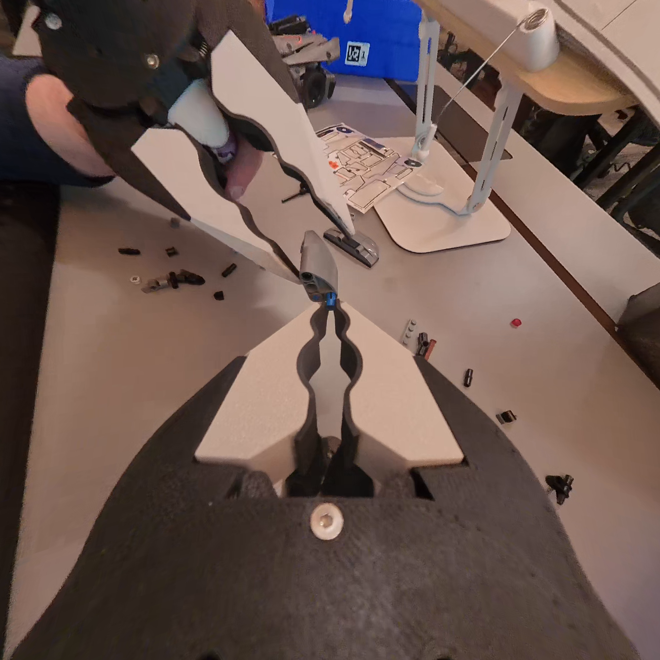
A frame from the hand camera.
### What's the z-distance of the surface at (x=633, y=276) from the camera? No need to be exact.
35 cm

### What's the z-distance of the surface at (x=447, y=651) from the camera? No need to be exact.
4 cm

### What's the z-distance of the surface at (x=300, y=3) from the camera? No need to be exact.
43 cm

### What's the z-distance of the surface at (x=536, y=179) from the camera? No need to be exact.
43 cm

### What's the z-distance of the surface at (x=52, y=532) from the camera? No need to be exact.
16 cm

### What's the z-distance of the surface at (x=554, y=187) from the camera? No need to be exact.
43 cm

